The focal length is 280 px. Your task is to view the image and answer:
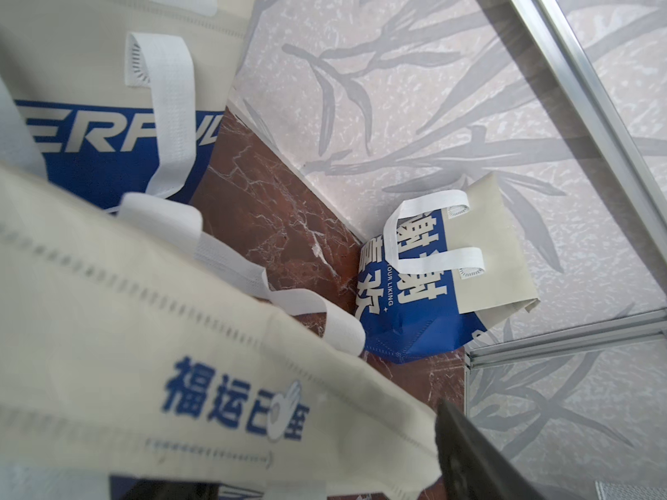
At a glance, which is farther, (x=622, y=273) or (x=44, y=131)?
(x=622, y=273)

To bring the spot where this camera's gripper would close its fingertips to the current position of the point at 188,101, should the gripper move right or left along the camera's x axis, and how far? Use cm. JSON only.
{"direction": "left", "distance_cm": 8.9}

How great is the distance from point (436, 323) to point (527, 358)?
0.412 metres

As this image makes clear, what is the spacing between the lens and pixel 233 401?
2.89 inches

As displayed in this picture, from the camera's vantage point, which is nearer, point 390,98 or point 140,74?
point 140,74

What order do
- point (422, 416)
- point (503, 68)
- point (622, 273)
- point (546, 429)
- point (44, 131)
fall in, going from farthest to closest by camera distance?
point (546, 429) > point (622, 273) > point (503, 68) > point (44, 131) > point (422, 416)

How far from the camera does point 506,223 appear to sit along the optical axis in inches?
13.85

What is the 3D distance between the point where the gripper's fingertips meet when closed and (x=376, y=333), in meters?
0.335

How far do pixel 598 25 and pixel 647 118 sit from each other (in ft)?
0.438

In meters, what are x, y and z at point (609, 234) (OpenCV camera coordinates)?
(0.454, -0.024, 0.468)

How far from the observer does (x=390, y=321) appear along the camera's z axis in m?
0.397

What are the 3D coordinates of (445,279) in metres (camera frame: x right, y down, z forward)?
(0.144, 0.036, 0.364)

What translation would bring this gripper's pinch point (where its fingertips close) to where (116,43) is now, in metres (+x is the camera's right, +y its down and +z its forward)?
(-0.114, -0.154, 0.053)

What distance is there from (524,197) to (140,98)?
21.06 inches

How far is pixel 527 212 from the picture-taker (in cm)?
49.0

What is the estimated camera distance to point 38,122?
15.4 cm

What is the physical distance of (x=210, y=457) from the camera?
69mm

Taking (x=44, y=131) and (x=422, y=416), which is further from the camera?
(x=44, y=131)

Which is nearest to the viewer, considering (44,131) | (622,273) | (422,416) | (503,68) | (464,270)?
(422,416)

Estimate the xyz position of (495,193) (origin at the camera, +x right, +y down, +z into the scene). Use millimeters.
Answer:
(218, -71, 382)

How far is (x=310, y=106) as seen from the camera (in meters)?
0.496

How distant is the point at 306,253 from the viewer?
1.564 ft

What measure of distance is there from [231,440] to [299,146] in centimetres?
53.1

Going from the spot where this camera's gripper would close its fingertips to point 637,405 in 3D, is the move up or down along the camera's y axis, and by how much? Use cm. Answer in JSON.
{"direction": "down", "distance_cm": 19.3}

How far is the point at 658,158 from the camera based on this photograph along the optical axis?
1.275 feet

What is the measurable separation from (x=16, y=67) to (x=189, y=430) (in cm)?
18.2

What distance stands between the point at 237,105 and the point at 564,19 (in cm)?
46.8
